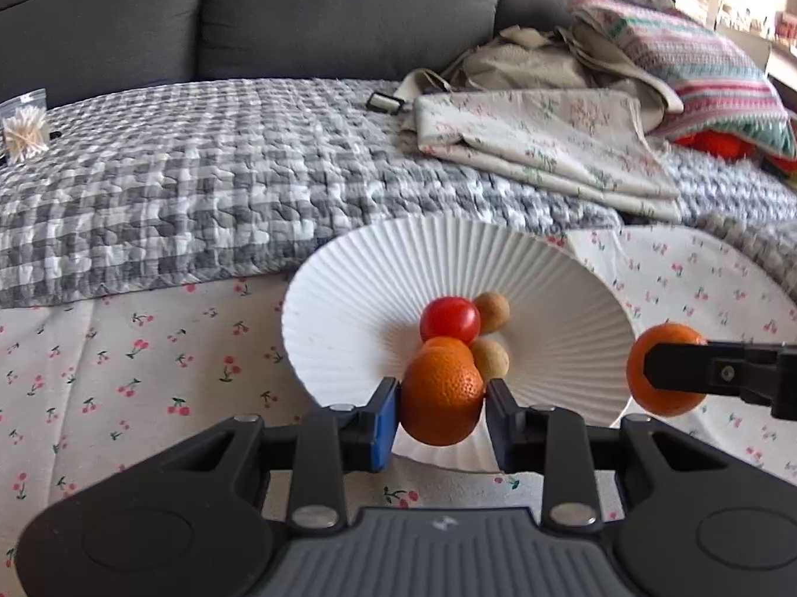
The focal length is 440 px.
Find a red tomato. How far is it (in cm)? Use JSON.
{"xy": [450, 315], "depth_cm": 26.6}
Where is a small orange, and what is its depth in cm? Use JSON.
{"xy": [441, 389], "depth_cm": 13.7}
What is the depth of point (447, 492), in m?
0.205
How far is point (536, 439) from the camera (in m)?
0.101
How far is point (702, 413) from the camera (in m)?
0.258
